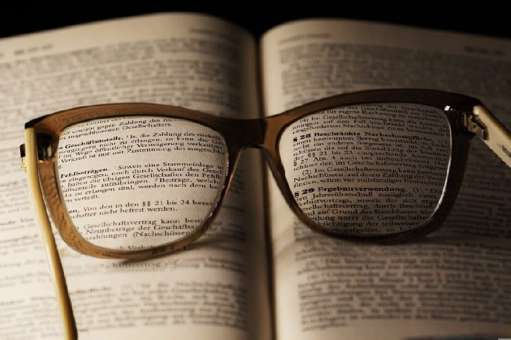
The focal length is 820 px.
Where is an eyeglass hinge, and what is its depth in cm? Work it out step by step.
Pixel: (40, 150)
Endpoints: (21, 164), (50, 139)
Size in pixels = √((50 − 21)² + (164 − 139)²) = 38 px
Physical size ≈ 1.2 cm
Distance from the camera = focal length × physical size ÷ size in pixels = 820 × 1.2 ÷ 38 = 25.9 cm
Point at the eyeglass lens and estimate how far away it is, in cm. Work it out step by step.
Pixel: (139, 178)
Endpoints: (60, 187), (224, 170)
Size in pixels = √((224 − 60)² + (187 − 170)²) = 165 px
Physical size ≈ 5.1 cm
Distance from the camera = focal length × physical size ÷ size in pixels = 820 × 5.1 ÷ 165 = 25.3 cm
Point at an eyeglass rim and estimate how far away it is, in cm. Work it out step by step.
Pixel: (234, 148)
Endpoints: (39, 173), (468, 141)
Size in pixels = √((468 − 39)² + (173 − 141)²) = 430 px
Physical size ≈ 13.7 cm
Distance from the camera = focal length × physical size ÷ size in pixels = 820 × 13.7 ÷ 430 = 26.1 cm
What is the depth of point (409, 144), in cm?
26.3
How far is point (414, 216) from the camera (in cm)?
25.8
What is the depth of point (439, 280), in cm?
24.6
